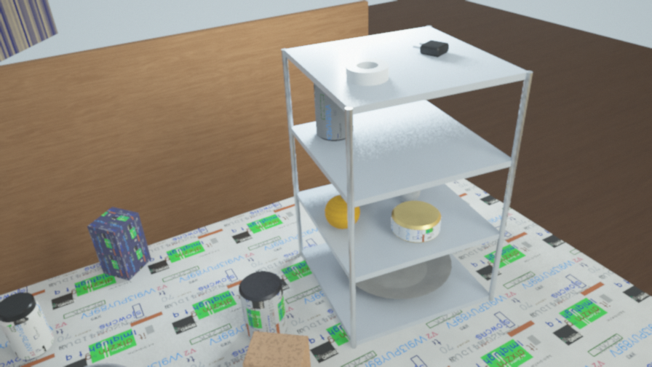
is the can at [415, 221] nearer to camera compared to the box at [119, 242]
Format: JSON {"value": true}
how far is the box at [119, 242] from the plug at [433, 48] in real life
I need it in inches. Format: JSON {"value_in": 27.2}
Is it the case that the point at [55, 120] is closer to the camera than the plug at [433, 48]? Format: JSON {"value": false}
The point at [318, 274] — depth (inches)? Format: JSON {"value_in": 41.1}
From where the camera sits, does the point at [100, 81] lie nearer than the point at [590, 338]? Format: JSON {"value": false}
